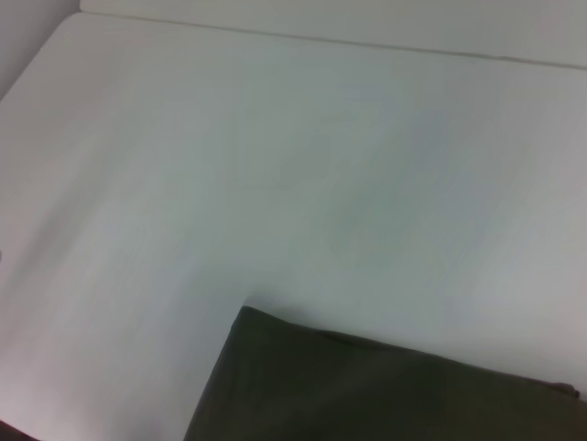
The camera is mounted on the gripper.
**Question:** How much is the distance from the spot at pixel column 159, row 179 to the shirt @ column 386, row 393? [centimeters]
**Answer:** 30.5

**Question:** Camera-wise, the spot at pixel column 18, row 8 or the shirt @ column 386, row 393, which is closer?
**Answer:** shirt @ column 386, row 393

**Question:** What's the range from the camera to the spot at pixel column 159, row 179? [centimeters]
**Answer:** 55.3

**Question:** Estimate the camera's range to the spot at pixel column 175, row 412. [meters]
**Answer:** 0.409

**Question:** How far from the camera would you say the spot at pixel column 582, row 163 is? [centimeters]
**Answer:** 37.3

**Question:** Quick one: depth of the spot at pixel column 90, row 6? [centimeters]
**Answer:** 79.2

